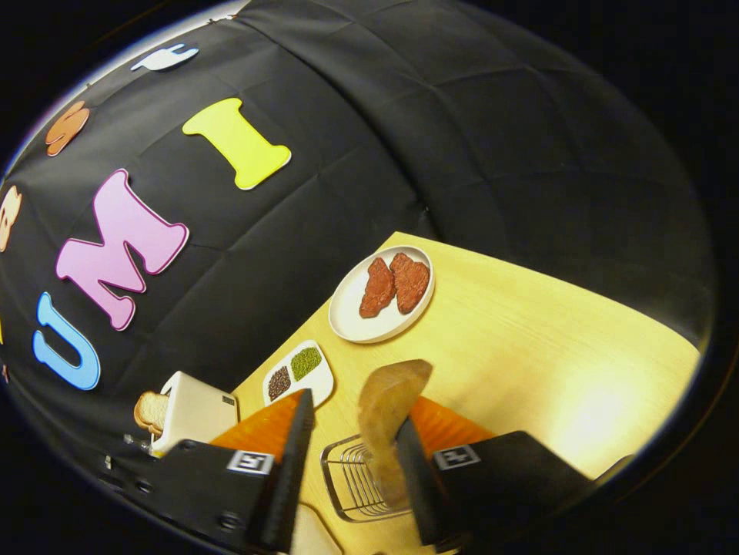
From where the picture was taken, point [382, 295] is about 406 mm away.
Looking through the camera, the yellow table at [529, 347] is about 221 mm away.
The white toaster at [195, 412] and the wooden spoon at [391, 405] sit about 439 mm from each other.
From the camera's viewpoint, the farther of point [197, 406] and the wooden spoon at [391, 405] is point [197, 406].
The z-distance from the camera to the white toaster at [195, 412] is 305 mm.
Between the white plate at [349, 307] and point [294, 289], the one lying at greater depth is point [294, 289].
